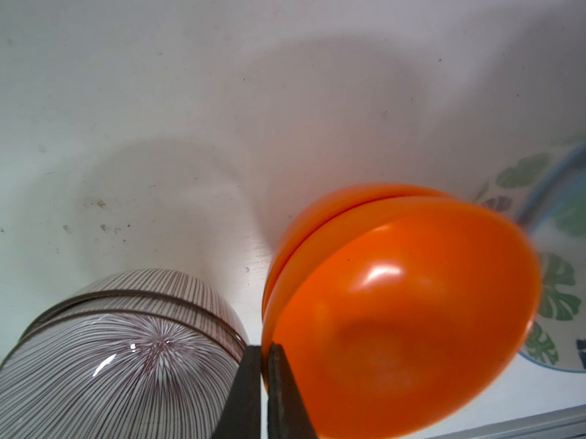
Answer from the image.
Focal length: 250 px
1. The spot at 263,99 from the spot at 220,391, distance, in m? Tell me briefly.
Straight line: 0.157 m.
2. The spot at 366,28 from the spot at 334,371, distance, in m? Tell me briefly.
Straight line: 0.167 m.
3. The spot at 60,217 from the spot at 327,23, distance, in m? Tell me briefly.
Straight line: 0.177 m.
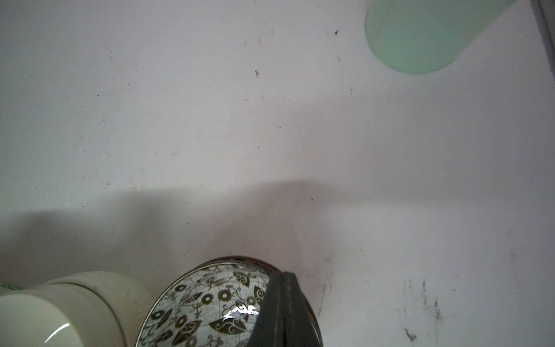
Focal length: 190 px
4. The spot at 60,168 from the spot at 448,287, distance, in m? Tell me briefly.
Straight line: 0.412 m.
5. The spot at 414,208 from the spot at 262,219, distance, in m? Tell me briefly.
Straight line: 0.144 m.
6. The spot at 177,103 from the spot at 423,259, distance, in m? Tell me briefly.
Straight line: 0.290 m.
